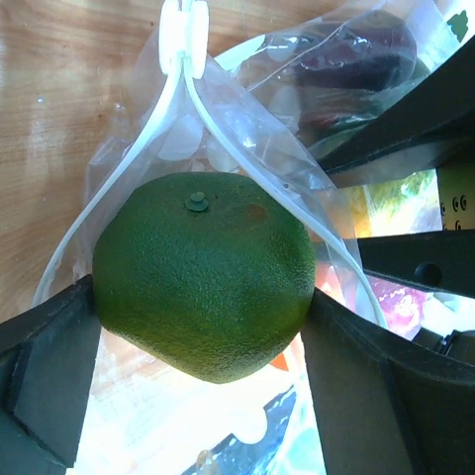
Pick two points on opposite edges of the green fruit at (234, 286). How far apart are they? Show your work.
True size ≈ 6.7 cm
Endpoints: (114, 217), (303, 325)
Apparent size = √((303 − 114)² + (325 − 217)²) = 218 px
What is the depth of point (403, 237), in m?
0.134
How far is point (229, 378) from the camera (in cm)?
11.9
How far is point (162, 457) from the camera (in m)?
0.242
